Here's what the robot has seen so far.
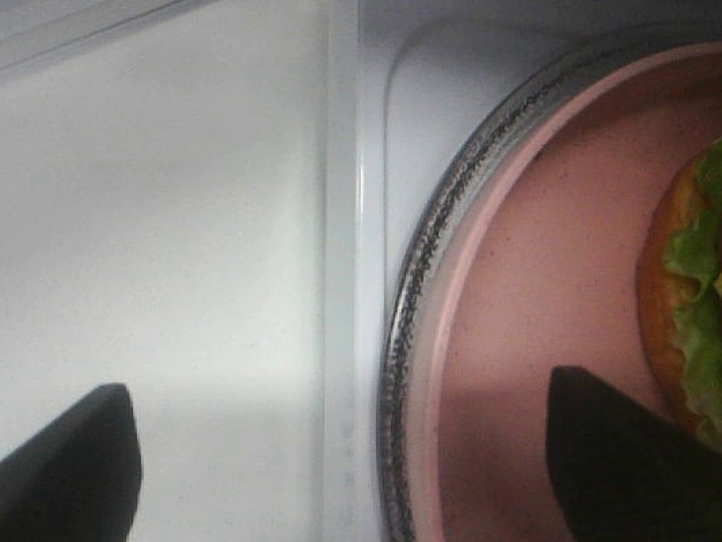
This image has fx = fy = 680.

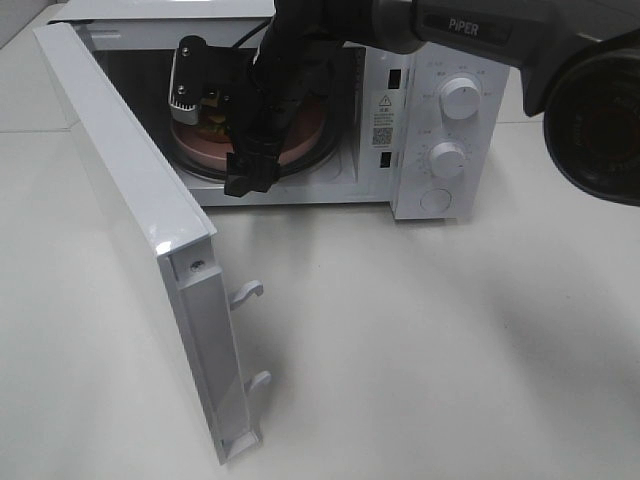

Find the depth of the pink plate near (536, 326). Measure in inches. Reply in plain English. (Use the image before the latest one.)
Approximately 7.4 inches.
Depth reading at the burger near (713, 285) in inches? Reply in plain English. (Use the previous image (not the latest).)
Close to 6.5 inches.
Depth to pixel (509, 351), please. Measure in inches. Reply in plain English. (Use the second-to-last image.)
7.2 inches.
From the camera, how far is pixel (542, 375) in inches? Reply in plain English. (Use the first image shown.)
Maybe 7.3 inches.
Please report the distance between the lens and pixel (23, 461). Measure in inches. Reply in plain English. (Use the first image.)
Maybe 3.5 inches.
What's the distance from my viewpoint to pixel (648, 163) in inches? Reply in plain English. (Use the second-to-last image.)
Pixel (648, 163) sits about 7.9 inches away.
